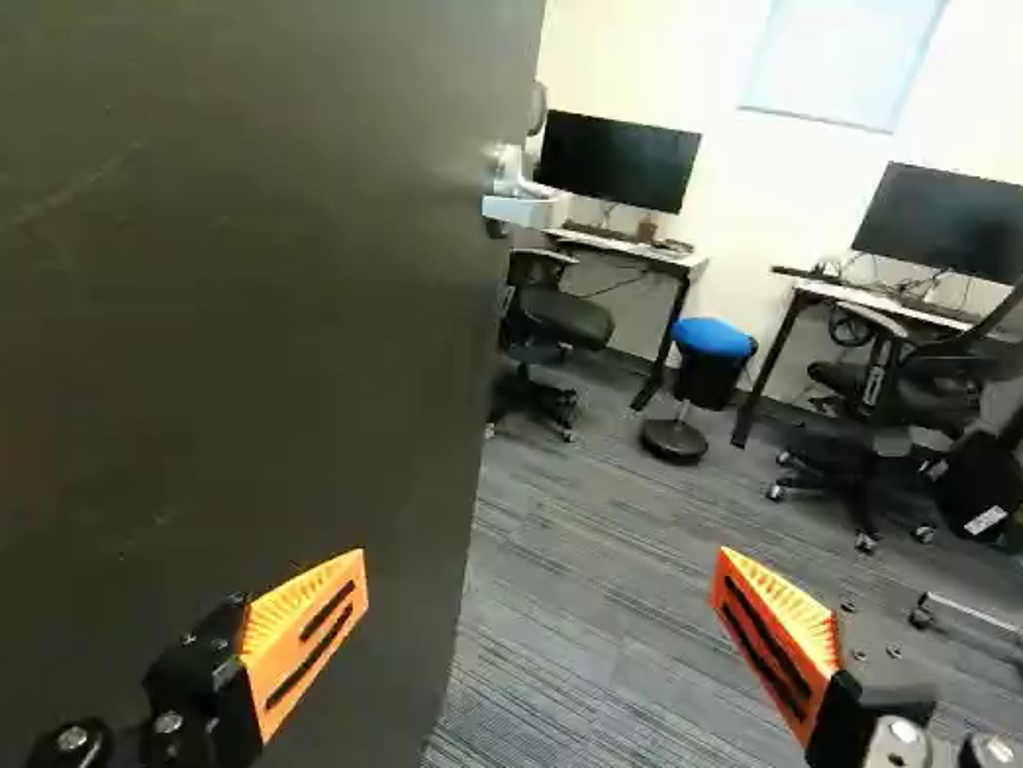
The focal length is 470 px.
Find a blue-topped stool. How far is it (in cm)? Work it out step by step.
Location: (716, 351)
Edges: (658, 454), (723, 322)
Span in the image = sqrt((723 - 658)^2 + (454 - 322)^2) = 147 px
Real span ≈ 60.5 cm
Distance from the camera = focal length * real span / span in the image = 470 * 60.5 / 147 = 193.4 cm
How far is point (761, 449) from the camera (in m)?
2.39
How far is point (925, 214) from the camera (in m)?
1.97
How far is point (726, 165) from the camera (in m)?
2.38
